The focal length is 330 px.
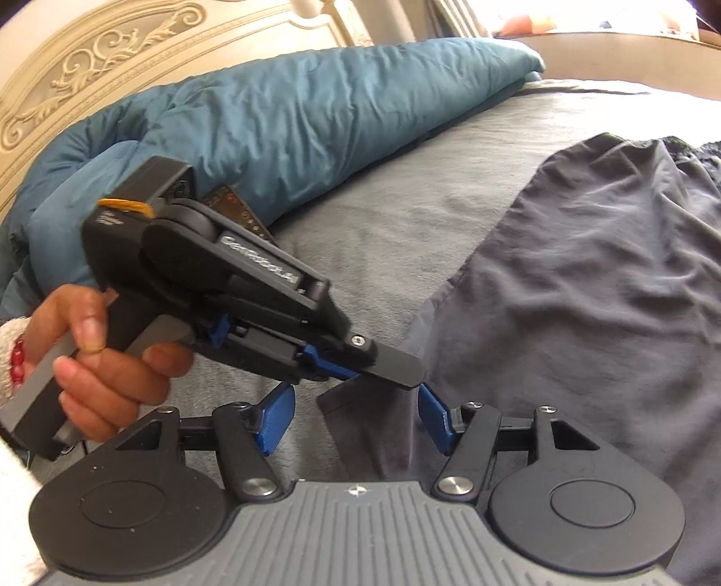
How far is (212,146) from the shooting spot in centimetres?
40.3

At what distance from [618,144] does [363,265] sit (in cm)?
35.1

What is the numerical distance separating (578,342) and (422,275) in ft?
0.483

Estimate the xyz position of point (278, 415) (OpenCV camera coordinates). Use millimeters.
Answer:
(-26, 35, 105)

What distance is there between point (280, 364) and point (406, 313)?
4.85 inches

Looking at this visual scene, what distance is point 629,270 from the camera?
0.186m

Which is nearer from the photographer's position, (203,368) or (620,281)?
(620,281)

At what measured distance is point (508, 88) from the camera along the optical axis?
596mm

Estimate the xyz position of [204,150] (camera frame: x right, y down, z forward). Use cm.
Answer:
(-21.4, -22.2, 39.9)

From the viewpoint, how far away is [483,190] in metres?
0.344

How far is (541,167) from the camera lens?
0.993 ft

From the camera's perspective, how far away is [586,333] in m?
0.175

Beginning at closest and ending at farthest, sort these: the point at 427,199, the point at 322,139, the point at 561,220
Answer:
1. the point at 561,220
2. the point at 427,199
3. the point at 322,139

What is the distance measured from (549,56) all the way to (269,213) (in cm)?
143.6

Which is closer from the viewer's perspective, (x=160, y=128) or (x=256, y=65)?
(x=160, y=128)

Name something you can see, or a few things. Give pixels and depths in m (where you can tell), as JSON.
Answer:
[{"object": "carved cream headboard", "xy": [90, 76]}, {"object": "rolled teal duvet", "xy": [280, 131], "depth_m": 0.428}, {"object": "blanket", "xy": [397, 211], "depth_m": 0.386}]

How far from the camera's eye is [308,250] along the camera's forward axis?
0.408 meters

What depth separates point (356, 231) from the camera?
1.291 ft
